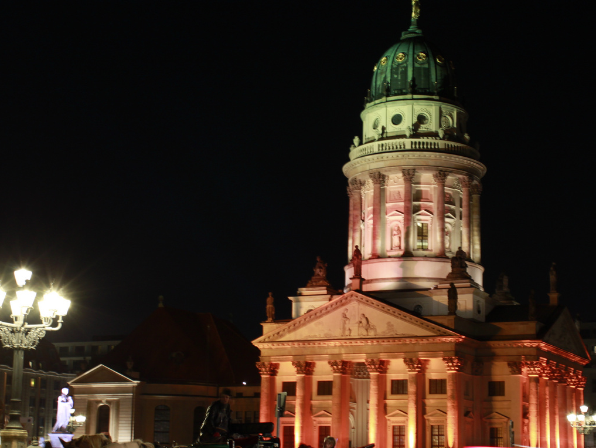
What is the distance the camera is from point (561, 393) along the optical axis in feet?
247

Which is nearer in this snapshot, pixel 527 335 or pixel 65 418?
pixel 65 418

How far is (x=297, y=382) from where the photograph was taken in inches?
2767

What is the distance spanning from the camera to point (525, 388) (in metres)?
67.5

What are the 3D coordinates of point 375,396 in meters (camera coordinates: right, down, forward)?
(5.10, 11.36, 67.70)

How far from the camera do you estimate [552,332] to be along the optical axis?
72045 mm

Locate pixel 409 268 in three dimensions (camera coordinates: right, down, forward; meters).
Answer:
(8.01, 3.20, 73.97)

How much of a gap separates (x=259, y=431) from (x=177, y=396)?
6058cm

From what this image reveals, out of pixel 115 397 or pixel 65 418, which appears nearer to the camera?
pixel 65 418

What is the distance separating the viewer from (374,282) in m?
74.9

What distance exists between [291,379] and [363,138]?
64.3 feet

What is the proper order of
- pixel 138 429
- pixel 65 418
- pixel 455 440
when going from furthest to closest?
pixel 138 429 > pixel 455 440 > pixel 65 418

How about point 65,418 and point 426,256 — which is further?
point 426,256

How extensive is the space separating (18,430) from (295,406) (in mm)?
43542

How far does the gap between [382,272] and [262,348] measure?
1056cm

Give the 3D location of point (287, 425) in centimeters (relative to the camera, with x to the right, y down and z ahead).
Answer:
(-74, 1408, 7197)

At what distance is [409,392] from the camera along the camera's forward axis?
217ft

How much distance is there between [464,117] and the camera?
78.7m

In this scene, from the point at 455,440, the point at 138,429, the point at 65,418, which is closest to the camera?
the point at 65,418

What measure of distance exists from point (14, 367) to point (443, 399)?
1718 inches

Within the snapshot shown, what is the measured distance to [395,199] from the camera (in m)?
76.3

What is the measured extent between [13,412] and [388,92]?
2137 inches

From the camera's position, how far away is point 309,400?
69.9m
